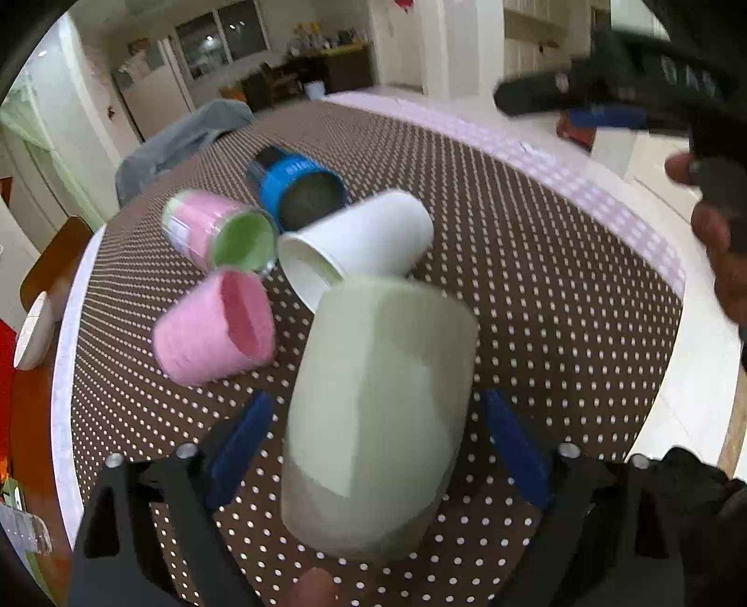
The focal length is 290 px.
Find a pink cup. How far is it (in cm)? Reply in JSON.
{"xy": [219, 331], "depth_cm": 13.5}
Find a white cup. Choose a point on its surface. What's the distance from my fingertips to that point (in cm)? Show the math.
Where the fingertips would meet: pixel (375, 387), depth ≈ 13.1 cm
White cup: pixel (382, 235), depth ≈ 14.9 cm
Forward = object depth − fingertip depth = 14.9 − 13.1 = 1.8 cm
Right of the fingertips ≈ 0.4 cm
Down from the fingertips ≈ -7.6 cm
Straight-line distance = √(forward² + right² + down²) = √(1.8² + 0.4² + (-7.6)²) = 7.8 cm
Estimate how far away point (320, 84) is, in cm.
280.9
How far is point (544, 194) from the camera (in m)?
0.238
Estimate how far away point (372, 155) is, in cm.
31.3
